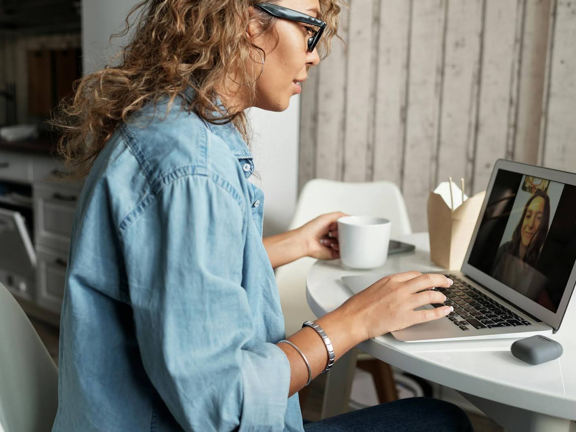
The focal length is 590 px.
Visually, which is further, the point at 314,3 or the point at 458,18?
the point at 458,18

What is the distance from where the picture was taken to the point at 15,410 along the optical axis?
82 cm

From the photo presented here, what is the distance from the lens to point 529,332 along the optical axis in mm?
880

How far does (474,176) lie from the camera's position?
213 centimetres

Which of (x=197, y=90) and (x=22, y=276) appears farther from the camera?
(x=22, y=276)

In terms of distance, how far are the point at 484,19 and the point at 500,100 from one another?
28 cm

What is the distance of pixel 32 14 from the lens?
11.1ft

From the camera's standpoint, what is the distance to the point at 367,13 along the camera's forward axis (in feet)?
7.46

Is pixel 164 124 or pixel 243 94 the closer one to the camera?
pixel 164 124

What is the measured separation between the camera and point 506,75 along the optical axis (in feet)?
6.60

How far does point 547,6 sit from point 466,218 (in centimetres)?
106

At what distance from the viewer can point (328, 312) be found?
94cm

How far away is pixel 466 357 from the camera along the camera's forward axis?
0.82 meters

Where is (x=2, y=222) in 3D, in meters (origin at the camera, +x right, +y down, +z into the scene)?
(-1.45, 0.03, 2.94)

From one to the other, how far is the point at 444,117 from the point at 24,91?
3018mm

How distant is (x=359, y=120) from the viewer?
238 cm

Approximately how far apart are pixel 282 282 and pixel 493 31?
1.11 meters

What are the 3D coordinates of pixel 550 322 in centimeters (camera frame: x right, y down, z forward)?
(39, 16, 89)

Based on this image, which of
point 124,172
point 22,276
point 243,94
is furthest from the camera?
point 22,276

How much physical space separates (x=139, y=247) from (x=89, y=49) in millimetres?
1877

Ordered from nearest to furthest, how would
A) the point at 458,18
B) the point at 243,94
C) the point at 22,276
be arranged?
1. the point at 243,94
2. the point at 458,18
3. the point at 22,276

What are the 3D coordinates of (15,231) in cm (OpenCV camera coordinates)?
(-136, 8, 291)

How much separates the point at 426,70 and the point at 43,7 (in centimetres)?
232
